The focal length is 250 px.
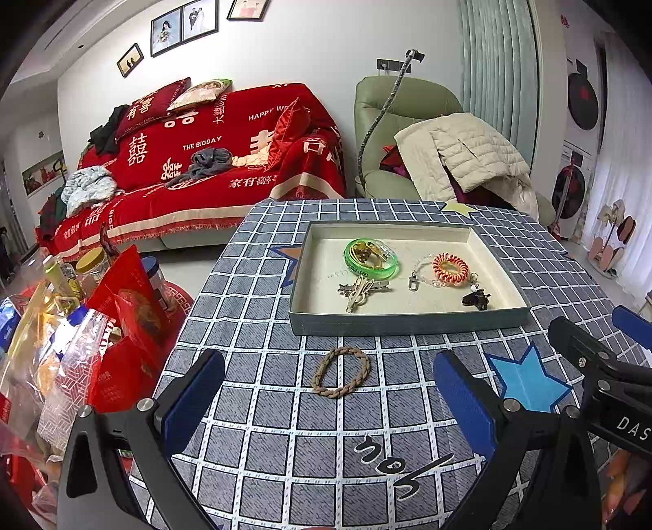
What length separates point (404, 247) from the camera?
398 mm

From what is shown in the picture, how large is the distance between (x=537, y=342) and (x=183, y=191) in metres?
1.424

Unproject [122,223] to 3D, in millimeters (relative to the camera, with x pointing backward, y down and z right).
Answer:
(-1085, -326, -1219)

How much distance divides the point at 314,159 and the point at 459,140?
56.4cm

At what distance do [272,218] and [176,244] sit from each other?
1.065 meters

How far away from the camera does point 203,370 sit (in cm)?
8.6

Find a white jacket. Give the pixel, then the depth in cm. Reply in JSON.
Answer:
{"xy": [461, 159], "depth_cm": 67.7}

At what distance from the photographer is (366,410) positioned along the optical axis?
19.8 centimetres

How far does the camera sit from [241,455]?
16.3cm

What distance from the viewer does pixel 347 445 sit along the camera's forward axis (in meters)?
0.172

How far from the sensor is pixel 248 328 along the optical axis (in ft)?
0.903

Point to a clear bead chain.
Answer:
(417, 274)

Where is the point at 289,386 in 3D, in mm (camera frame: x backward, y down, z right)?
(-219, 101, -37)

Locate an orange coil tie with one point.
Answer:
(449,264)

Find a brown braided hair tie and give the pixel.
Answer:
(341, 371)

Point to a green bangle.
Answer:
[371,255]

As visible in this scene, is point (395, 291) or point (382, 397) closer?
point (382, 397)

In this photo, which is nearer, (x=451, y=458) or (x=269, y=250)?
(x=451, y=458)

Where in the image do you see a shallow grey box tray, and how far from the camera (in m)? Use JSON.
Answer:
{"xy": [408, 322], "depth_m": 0.246}

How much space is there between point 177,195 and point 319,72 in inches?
50.92

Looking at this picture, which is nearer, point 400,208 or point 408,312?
point 408,312

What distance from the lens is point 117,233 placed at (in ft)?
3.603

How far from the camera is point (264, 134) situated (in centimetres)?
137.3
